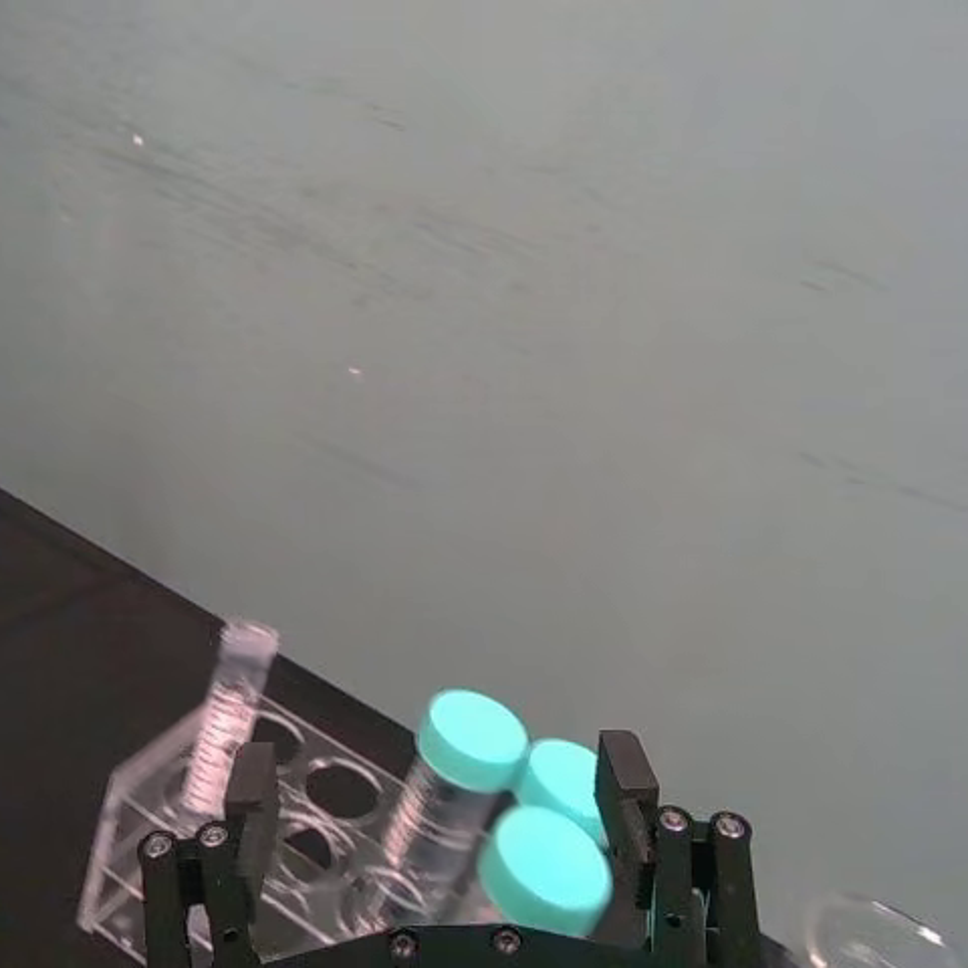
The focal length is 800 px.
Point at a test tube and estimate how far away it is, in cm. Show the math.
Position in the image: (541, 868)
Edge pixels: (480, 855), (602, 913)
Size in the image = sqrt((602 - 480)^2 + (913 - 855)^2) = 135 px
Actual size ≈ 3.5 cm
Depth = focal length * actual size / size in the image = 800 * 3.5 / 135 = 20.7 cm
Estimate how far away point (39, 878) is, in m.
0.306
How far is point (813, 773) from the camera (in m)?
0.696
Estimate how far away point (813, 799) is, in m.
0.701
